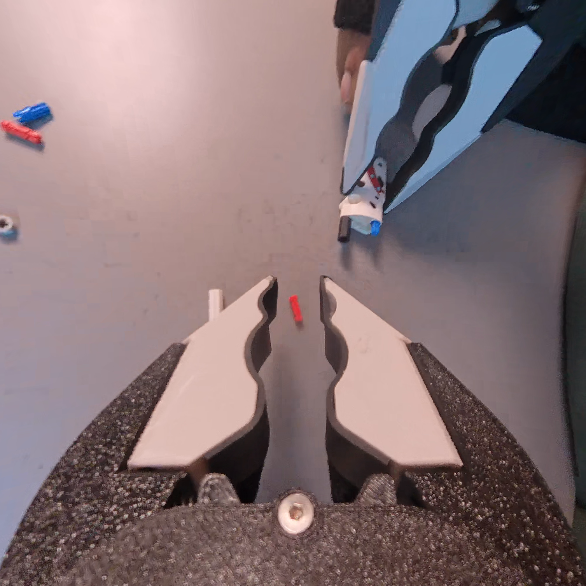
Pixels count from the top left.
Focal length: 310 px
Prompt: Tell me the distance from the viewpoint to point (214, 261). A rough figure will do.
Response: Maybe 17 cm.

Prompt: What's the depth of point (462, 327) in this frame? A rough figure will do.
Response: I'd estimate 21 cm.

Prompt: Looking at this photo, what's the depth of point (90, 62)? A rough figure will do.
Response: I'd say 18 cm.

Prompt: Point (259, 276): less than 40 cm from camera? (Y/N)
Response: Y

